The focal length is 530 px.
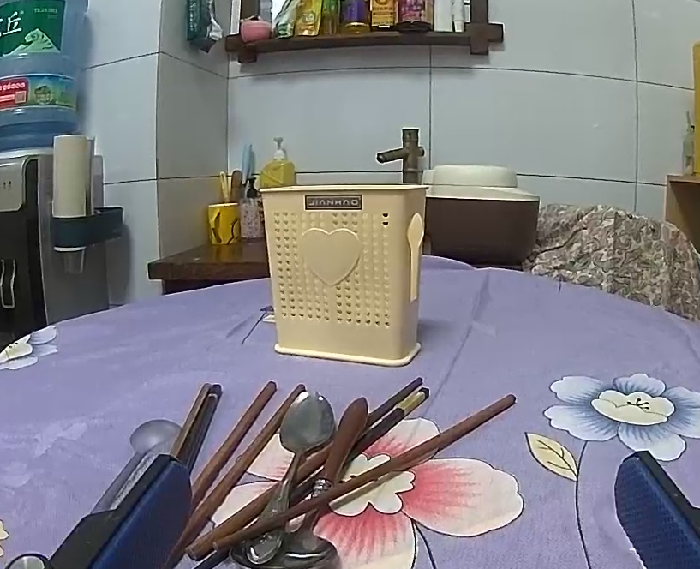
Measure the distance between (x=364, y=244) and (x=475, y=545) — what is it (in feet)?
0.897

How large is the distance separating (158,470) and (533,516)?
20.8cm

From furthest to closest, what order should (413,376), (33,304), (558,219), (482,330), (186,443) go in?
(558,219), (33,304), (482,330), (413,376), (186,443)

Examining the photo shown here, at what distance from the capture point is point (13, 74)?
2.942 feet

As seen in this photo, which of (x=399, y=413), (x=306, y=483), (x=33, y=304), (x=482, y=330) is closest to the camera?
(x=306, y=483)

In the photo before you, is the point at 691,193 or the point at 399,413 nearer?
the point at 399,413

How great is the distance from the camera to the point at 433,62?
135.0 cm

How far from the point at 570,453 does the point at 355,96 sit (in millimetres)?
1285

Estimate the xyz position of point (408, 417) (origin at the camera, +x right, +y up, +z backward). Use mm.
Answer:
(40, -93, -358)

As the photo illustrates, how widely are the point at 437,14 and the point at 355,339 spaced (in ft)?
3.638

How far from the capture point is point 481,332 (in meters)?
0.534

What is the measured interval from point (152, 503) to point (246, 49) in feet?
4.903

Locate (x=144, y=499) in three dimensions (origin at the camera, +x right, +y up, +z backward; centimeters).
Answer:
(-3.9, -3.9, -8.7)

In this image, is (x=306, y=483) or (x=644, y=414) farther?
(x=644, y=414)

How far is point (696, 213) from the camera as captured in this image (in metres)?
1.264

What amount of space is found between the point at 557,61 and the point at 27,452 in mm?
1457

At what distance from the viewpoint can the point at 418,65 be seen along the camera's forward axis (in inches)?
53.54

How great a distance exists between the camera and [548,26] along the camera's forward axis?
1268 millimetres

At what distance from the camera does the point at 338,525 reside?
0.242 metres

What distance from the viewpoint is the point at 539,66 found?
1.298 meters

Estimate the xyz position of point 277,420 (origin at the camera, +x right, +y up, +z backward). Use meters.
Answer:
(-0.051, -0.092, -0.352)

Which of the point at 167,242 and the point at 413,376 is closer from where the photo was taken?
the point at 413,376

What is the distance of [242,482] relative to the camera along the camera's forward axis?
28.2cm
